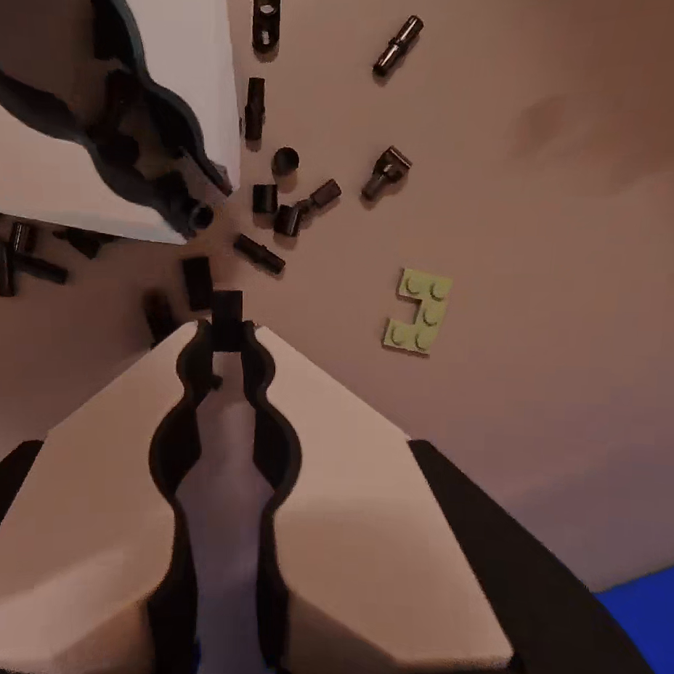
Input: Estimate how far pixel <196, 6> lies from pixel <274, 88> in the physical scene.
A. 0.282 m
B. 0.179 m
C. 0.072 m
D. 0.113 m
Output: C
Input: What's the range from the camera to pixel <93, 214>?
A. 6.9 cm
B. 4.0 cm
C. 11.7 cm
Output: C
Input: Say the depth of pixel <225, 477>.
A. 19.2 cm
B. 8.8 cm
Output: A
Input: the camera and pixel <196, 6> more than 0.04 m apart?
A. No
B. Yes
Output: B
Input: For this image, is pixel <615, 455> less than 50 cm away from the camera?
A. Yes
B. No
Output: A
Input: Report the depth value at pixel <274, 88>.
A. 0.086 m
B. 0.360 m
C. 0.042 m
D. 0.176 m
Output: D
